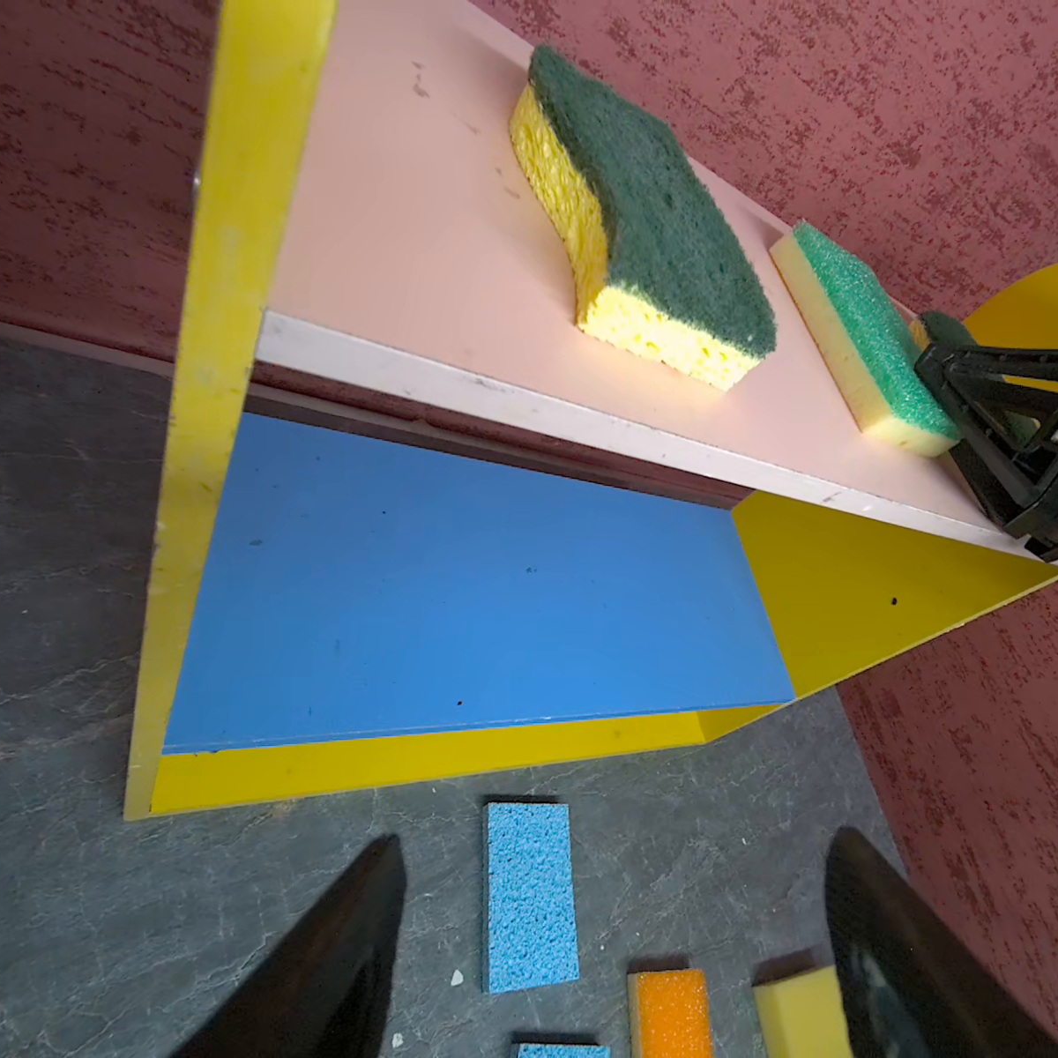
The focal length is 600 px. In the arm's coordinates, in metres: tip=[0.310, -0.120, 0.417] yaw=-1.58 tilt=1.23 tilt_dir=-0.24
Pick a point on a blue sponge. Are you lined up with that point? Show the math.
Blue sponge: at (530, 875)
Going straight down, the gripper lands at: (231, 1013)
Offset right in the picture: about 0.183 m
Offset up in the picture: about 0.086 m
Picture right, in the arm's axes = (cos(yaw), sin(yaw)) = (cos(-1.58), sin(-1.58)) = (-0.009, -1.000)
Picture up, in the arm's axes = (-sin(yaw), cos(yaw)) = (1.000, -0.009)
Move = offset right * picture right + offset up * picture up = 0.183 * (-0.009, -1.000) + 0.086 * (1.000, -0.009) = (0.084, -0.184) m
New position = tip + move = (0.310, -0.120) + (0.084, -0.184) = (0.394, -0.304) m
Distance to move = sqrt(0.084^2 + (-0.184)^2) = 0.202 m
Lined up (within 0.02 m)? 0.202 >= 0.02, so no
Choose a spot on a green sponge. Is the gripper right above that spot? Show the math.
Green sponge: at (860, 332)
Going straight down, the gripper lands at: (231, 1013)
Offset right in the picture: about 0.127 m
Offset up in the picture: about 0.220 m
Picture right, in the arm's axes = (cos(yaw), sin(yaw)) = (cos(-1.58), sin(-1.58)) = (-0.009, -1.000)
Picture up, in the arm's axes = (-sin(yaw), cos(yaw)) = (1.000, -0.009)
Move = offset right * picture right + offset up * picture up = 0.127 * (-0.009, -1.000) + 0.220 * (1.000, -0.009) = (0.219, -0.129) m
New position = tip + move = (0.310, -0.120) + (0.219, -0.129) = (0.529, -0.249) m
Distance to move = sqrt(0.219^2 + (-0.129)^2) = 0.254 m
Lined up (within 0.02 m)? 0.254 >= 0.02, so no
